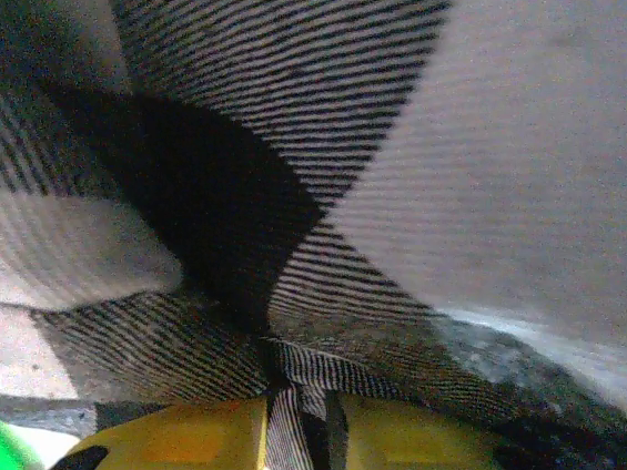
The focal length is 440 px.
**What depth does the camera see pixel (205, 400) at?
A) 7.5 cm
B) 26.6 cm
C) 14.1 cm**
A

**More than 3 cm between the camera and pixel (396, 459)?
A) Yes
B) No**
A

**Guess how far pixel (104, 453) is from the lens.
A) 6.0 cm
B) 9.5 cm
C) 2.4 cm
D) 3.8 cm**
A

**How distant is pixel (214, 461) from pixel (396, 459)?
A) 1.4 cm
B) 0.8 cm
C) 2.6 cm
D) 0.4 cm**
C

